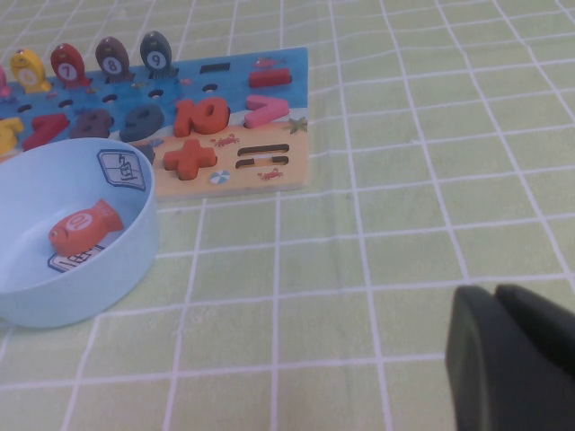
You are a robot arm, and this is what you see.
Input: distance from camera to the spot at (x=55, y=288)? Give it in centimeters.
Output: About 28.5 cm from the camera.
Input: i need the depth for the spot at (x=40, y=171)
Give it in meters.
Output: About 0.373 m from the camera.
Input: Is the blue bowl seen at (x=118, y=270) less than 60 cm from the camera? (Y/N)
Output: Y
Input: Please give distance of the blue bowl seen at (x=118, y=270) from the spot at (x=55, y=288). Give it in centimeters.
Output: roughly 3.3 cm
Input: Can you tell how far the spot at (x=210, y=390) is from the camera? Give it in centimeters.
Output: It's 26.2 cm away.
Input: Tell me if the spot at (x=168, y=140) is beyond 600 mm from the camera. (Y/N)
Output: N
